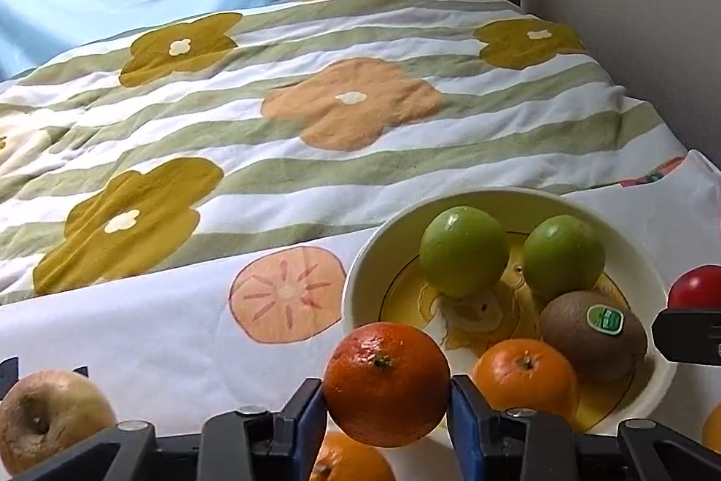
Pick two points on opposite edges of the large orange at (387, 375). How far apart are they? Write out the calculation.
Physical span ≈ 3.3 cm
Edge pixels: (382, 445), (391, 322)
Span in pixels = √((391 - 382)² + (445 - 322)²) = 123 px
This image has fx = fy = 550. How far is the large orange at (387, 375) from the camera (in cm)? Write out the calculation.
Distance from the camera = focal length × physical span / span in pixels = 550 × 3.3 / 123 = 14.8 cm
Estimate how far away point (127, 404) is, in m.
0.302
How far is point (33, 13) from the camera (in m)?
1.184
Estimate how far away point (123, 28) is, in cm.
132.0
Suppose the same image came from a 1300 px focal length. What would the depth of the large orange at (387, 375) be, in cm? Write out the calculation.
Distance from the camera = focal length × physical span / span in pixels = 1300 × 3.3 / 123 = 34.9 cm
